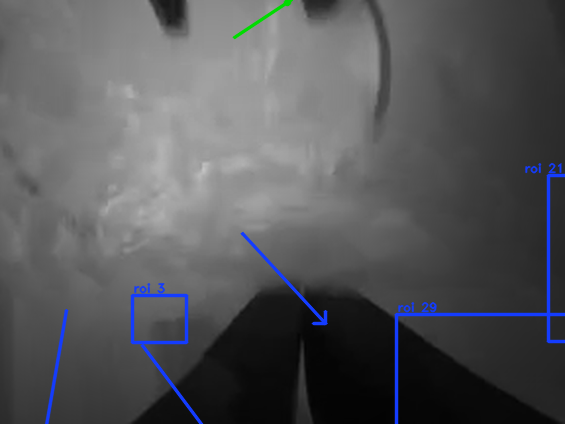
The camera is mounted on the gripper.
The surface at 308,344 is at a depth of 92 mm.
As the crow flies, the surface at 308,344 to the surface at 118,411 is 146 mm.
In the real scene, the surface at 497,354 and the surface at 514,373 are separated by 8 mm, point to point.
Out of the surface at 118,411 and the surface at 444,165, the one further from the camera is the surface at 444,165.
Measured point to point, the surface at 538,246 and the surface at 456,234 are 30 mm apart.
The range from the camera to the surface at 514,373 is 225 mm.
